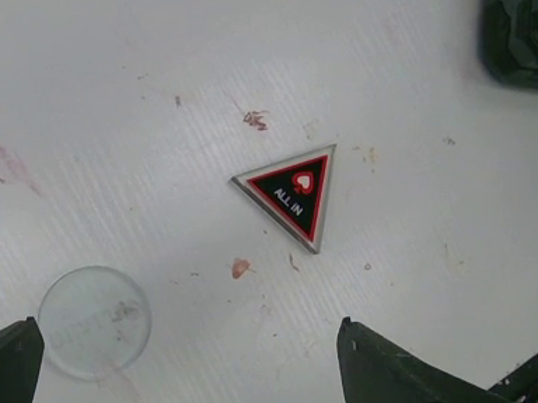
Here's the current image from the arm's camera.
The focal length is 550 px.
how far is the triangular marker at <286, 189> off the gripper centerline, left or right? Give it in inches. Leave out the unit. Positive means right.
2.1

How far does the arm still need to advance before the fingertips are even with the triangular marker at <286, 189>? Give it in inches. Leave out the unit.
6.7

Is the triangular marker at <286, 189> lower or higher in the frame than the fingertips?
higher

